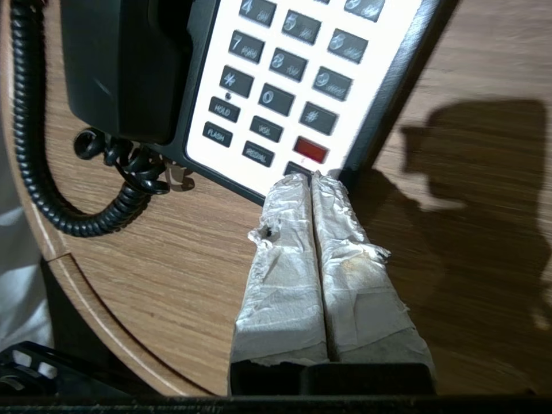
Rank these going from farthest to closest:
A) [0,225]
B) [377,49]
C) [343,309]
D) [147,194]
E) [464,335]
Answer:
[0,225]
[147,194]
[464,335]
[377,49]
[343,309]

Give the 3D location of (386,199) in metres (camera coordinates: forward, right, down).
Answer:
(0.180, 0.054, -0.003)

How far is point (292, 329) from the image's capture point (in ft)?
0.23

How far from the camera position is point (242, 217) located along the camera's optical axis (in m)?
0.21

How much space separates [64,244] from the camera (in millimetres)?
260

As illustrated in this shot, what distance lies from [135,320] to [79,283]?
51 millimetres

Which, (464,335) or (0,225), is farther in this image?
(0,225)

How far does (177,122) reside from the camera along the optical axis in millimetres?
171

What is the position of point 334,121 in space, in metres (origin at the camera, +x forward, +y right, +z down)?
(0.144, 0.023, -0.033)

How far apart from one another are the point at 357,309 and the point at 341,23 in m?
0.10

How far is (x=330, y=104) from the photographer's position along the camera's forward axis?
14.2 cm

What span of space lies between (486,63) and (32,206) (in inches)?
11.12

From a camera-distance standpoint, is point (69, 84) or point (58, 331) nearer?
point (69, 84)

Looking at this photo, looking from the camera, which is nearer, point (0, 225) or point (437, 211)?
point (437, 211)

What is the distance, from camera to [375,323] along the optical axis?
73 millimetres

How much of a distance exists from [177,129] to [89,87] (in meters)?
0.04

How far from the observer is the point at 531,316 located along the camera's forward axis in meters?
0.17

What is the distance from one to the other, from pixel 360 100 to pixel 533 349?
0.15m

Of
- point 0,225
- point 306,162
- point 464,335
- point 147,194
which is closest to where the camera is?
point 306,162

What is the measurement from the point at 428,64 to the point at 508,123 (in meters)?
0.04

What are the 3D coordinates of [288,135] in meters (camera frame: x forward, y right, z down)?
(0.154, 0.005, -0.030)

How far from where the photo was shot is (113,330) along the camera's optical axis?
26.4 centimetres

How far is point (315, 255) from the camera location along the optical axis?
3.50 inches
